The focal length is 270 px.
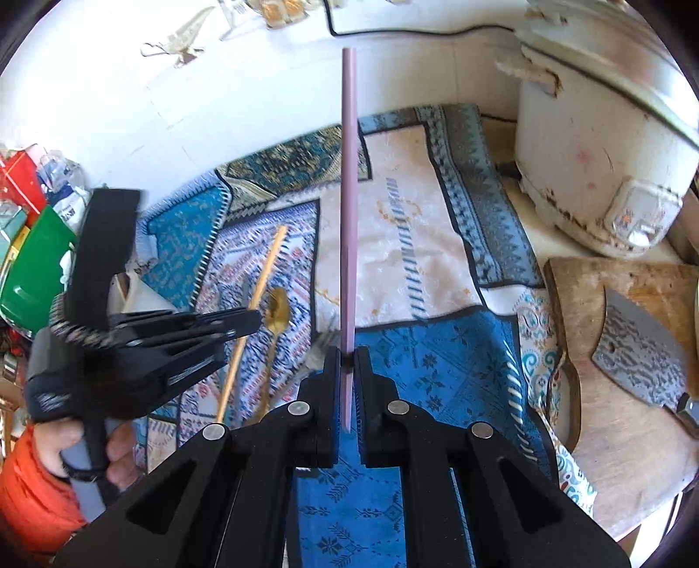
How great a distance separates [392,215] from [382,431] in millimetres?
277

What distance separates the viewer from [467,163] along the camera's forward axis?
29.4cm

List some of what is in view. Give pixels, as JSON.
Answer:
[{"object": "white wall", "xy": [131, 101]}]

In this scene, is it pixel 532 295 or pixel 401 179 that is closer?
pixel 532 295

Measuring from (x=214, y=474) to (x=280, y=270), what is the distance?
0.275 meters

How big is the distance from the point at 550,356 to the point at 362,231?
0.800ft

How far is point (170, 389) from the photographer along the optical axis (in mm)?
102

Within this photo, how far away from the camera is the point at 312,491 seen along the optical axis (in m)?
0.186

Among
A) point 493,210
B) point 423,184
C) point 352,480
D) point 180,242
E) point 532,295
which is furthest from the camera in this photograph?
point 180,242

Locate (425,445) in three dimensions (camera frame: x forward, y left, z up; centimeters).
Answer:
(6.0, -2.2, -4.1)

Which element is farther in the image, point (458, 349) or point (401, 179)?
point (401, 179)

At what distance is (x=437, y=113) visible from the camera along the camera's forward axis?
0.306 meters

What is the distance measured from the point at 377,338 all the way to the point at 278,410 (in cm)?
17.5

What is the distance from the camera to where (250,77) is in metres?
0.269

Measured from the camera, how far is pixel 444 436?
0.065 m

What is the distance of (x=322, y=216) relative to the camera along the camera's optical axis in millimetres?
342

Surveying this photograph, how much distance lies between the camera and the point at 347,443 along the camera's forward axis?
0.203 metres

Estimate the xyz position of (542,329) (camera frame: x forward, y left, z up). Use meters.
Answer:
(0.197, -0.186, -0.038)
